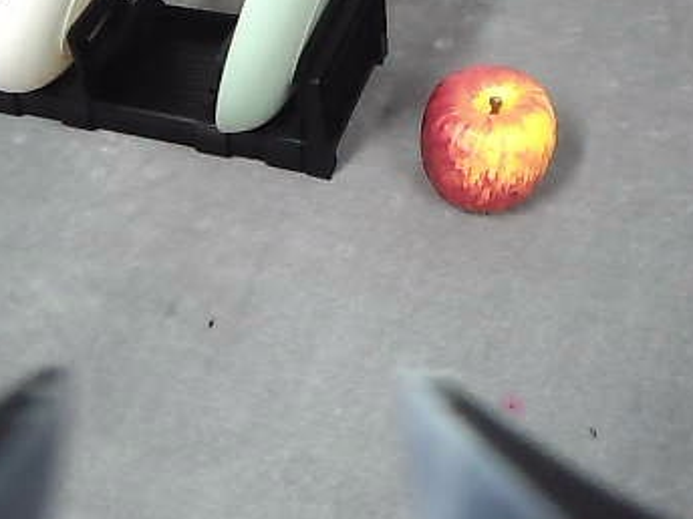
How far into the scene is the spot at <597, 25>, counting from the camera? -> ~59.9 centimeters.
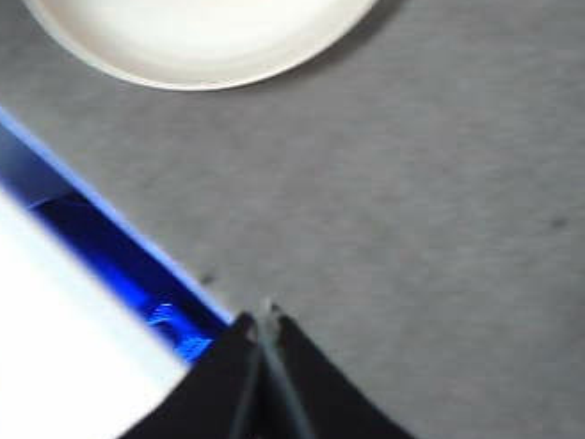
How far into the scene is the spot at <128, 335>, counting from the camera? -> ~37.8 centimeters.
